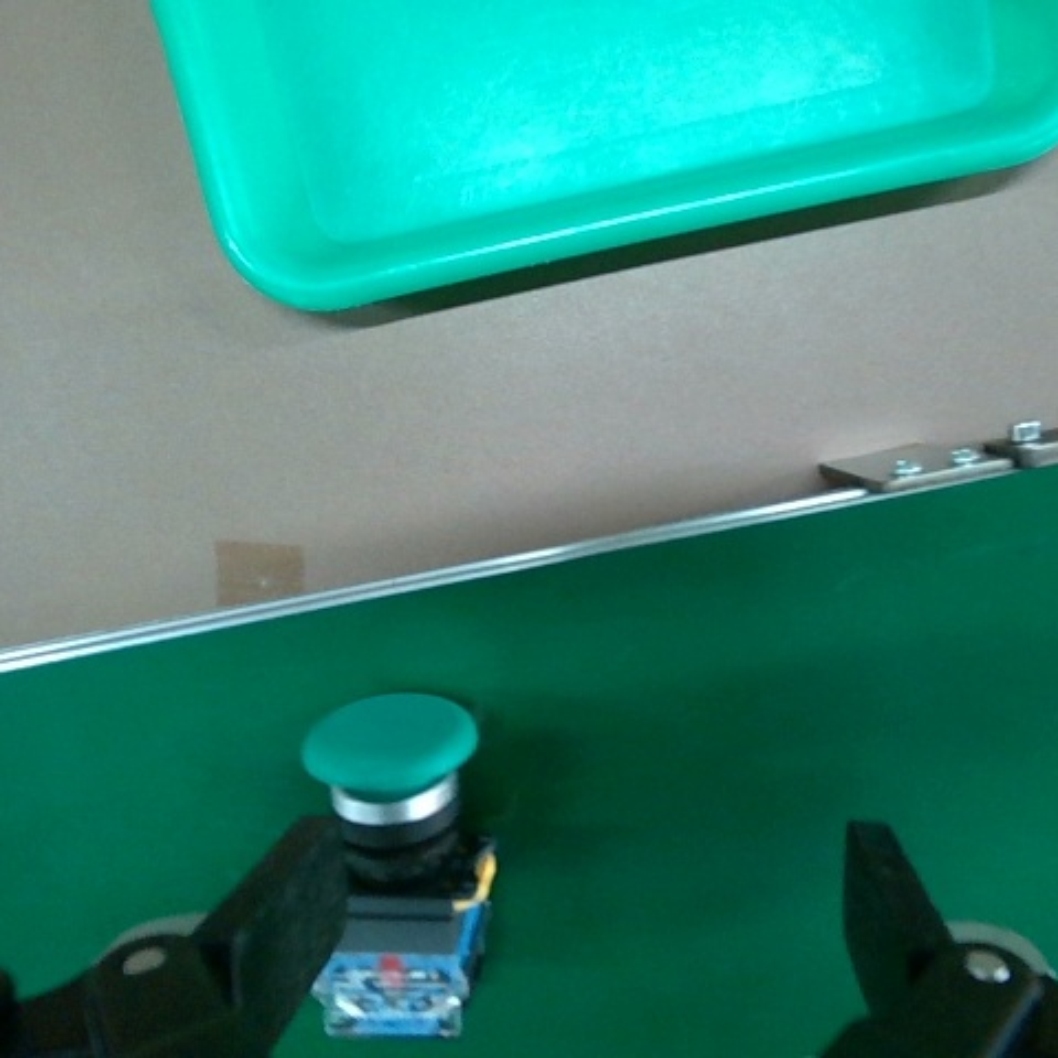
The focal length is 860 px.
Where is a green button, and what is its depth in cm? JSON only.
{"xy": [384, 748], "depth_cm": 19.8}
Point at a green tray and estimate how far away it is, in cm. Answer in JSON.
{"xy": [391, 148], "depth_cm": 25.8}
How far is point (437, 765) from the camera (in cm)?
19.3
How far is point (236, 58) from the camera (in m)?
0.243
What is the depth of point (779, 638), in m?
0.211
